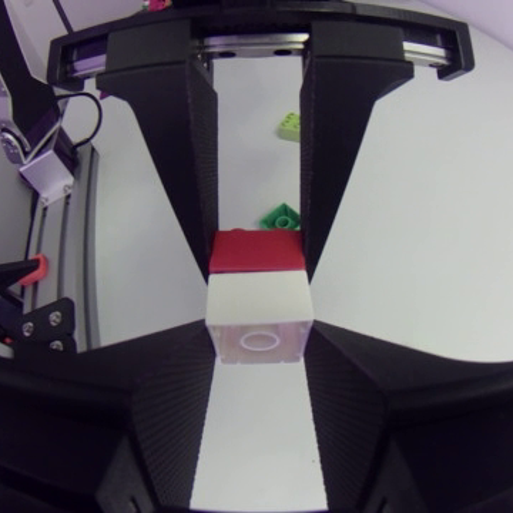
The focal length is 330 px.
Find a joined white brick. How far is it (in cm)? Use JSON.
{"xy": [258, 317], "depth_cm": 10.2}
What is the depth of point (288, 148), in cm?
37.5
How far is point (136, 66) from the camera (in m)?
0.084
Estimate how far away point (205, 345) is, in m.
0.096
